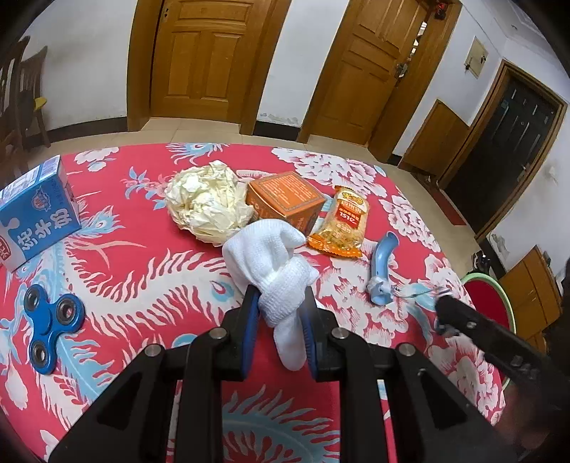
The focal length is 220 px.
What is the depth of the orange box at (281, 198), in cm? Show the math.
Physical size ≈ 5.9 cm
Opposite edges: (248, 188), (320, 210)
Size in the image = √((320 - 248)² + (210 - 188)²) = 75 px
Distance from the camera = focal length × physical size / size in the image = 220 × 5.9 / 75 = 17.3 cm
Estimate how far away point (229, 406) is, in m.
0.10
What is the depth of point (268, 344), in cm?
13.0
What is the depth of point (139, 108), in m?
1.16
